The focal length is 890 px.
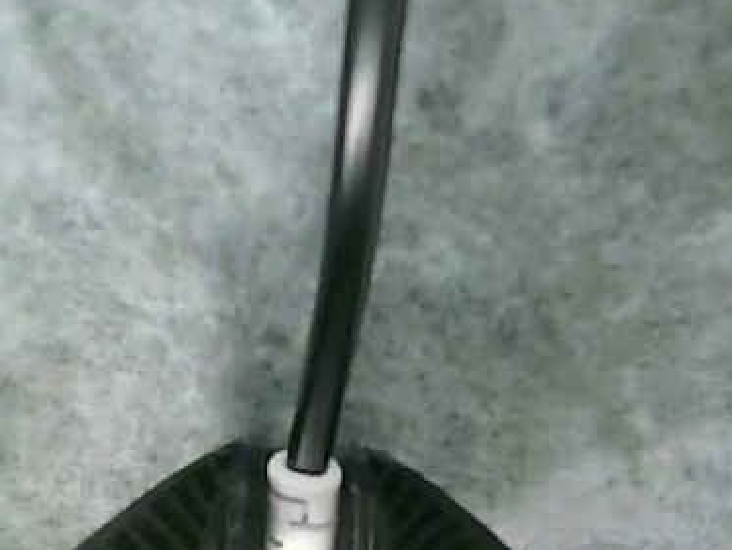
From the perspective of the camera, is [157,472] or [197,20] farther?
[157,472]

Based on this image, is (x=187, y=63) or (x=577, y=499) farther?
(x=577, y=499)

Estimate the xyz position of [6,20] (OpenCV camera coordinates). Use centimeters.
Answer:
(-4.0, -2.8, 10.0)

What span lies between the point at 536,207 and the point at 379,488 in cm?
4.1

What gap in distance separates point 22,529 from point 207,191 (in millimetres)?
58

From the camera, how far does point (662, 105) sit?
0.342 ft

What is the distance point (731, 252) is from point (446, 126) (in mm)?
39

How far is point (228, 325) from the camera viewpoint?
0.113m

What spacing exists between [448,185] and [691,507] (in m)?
0.059

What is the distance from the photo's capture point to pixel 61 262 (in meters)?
0.110

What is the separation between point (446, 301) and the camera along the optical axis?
0.370 ft

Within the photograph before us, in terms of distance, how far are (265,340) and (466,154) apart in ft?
0.113

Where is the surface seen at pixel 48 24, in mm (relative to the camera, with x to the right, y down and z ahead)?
(-35, -28, 100)

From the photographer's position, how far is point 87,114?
0.103 meters

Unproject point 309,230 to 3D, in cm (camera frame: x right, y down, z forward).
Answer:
(-0.7, -0.5, 10.9)

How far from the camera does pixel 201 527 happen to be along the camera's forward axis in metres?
0.106

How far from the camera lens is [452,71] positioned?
0.102 metres

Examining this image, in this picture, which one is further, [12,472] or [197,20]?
[12,472]

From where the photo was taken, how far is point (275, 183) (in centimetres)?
10.7

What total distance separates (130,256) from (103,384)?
0.019 metres

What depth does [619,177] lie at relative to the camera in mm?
107
